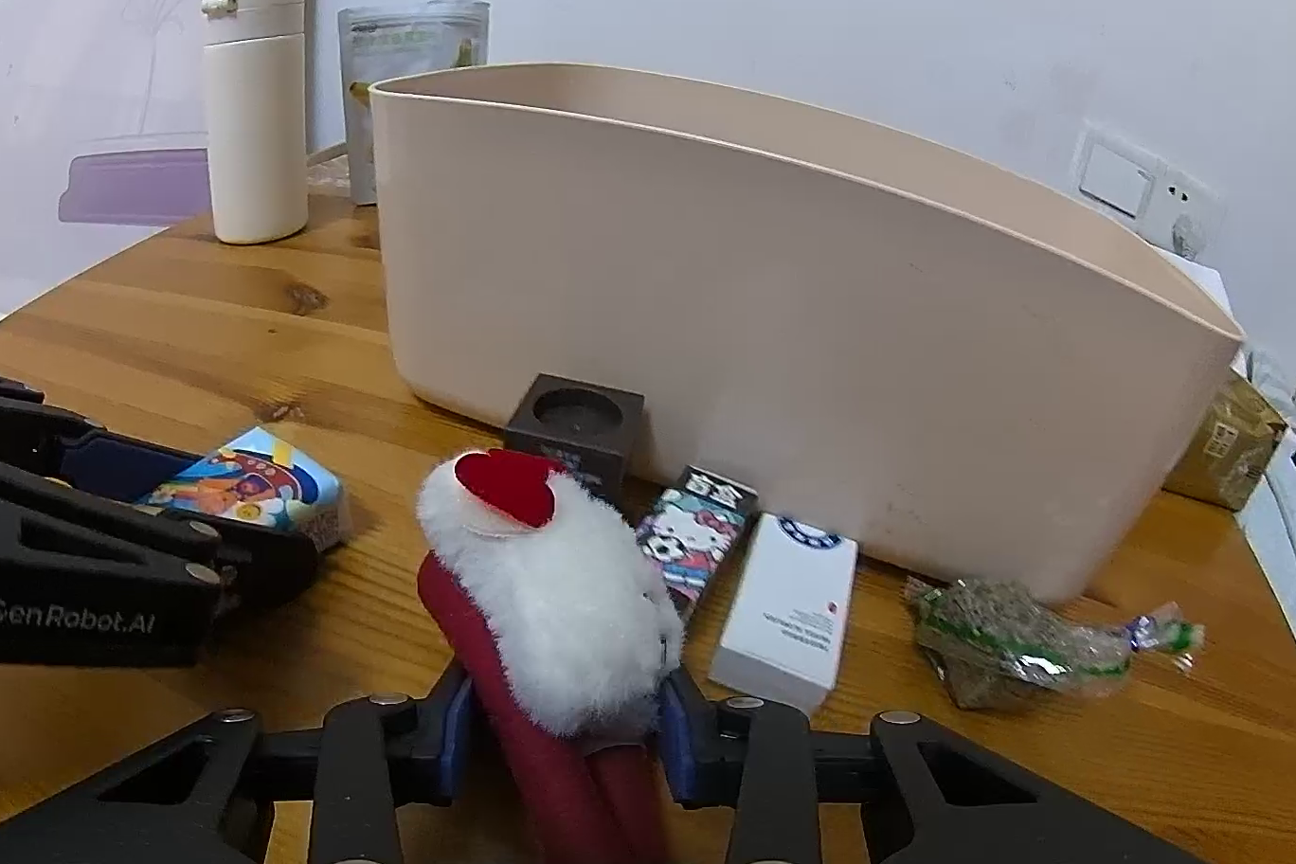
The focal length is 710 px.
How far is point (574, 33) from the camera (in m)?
0.553
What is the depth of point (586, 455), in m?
0.176
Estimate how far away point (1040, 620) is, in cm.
15.8
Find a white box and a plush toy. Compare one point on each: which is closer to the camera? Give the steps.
White box: at (783, 636), depth ≈ 17.1 cm
Plush toy: at (562, 622), depth ≈ 11.0 cm
Comparison: 11.0 < 17.1
Closer to the camera: plush toy
